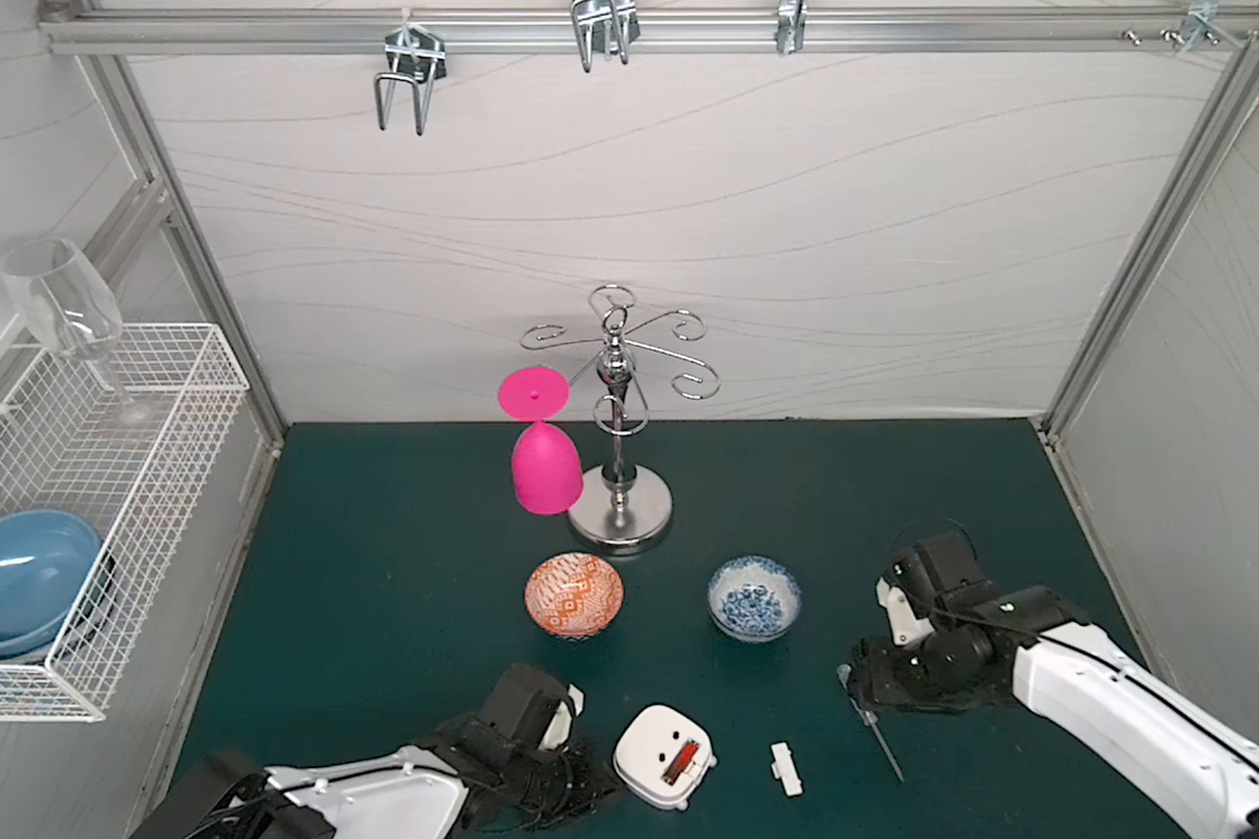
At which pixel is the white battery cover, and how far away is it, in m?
(784, 769), 0.903 m
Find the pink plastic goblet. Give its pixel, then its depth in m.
(547, 462), 0.924 m
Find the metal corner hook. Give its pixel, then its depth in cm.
(1202, 18), 77.7 cm
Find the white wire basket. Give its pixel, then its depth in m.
(19, 553), 0.632 m
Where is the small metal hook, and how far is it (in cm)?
(789, 26), 79.5 cm
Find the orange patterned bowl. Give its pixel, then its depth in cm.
(577, 594), 102.3 cm
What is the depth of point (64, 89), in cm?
80.5
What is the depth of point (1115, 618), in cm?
103.5
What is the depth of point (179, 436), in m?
0.693
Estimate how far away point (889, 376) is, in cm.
120.7
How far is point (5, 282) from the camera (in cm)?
65.2
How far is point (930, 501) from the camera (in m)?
1.155
